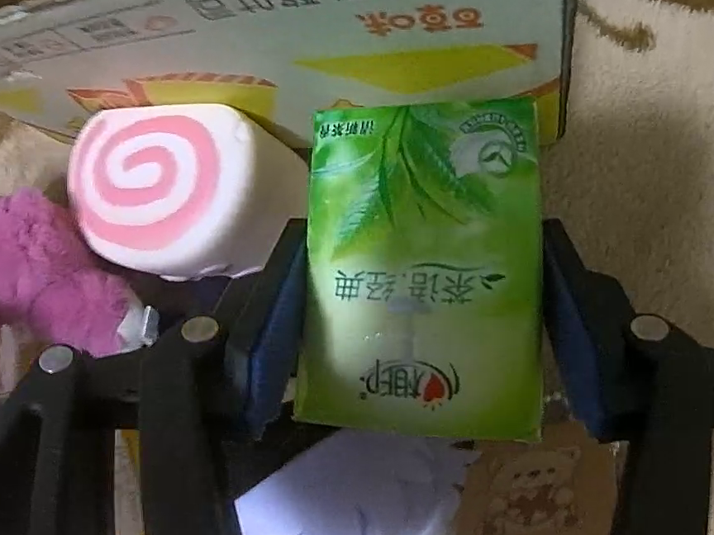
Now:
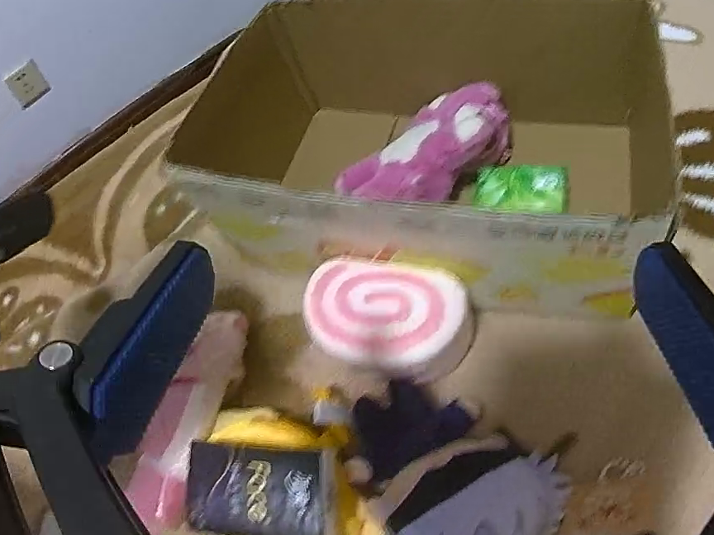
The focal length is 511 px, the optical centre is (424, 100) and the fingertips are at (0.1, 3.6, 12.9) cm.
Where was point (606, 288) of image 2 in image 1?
[504, 90]
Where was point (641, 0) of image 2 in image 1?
out of view
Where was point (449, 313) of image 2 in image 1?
[226, 171]
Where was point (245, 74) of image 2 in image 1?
out of view
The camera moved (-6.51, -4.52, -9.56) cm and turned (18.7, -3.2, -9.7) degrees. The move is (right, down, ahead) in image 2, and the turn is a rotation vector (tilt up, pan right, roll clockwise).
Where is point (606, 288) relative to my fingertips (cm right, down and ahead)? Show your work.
Match in image 1: (504, 90)
Lens distortion: too large to triangulate
Depth ≈ 22.0 cm
Right of the camera ≈ 8.7 cm
Down from the camera ≈ 9.0 cm
From the fingertips = (right, down, depth) − fingertips = (8.7, 9.0, 22.0) − (0.1, 3.6, 12.9) = (8.6, 5.4, 9.1) cm
Between the fingers? no
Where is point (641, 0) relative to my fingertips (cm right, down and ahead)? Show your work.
Match in image 1: out of view, so can't triangulate
Depth ≈ 26.2 cm
Right of the camera ≈ 12.1 cm
Down from the camera ≈ -5.6 cm
From the fingertips = (right, down, depth) − fingertips = (12.1, -5.6, 26.2) − (0.1, 3.6, 12.9) = (12.0, -9.2, 13.3) cm
Between the fingers? no
